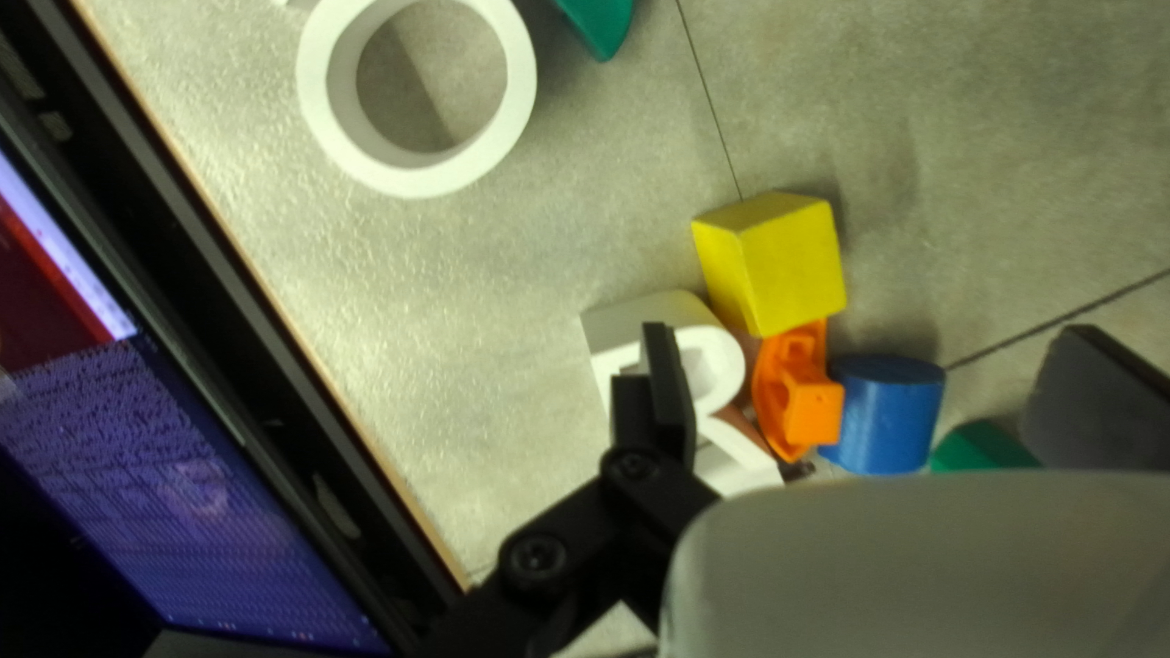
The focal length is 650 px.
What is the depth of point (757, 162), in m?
0.240
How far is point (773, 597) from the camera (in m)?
0.069
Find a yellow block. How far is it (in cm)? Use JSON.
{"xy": [765, 238], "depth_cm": 21.4}
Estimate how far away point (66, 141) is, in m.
0.208
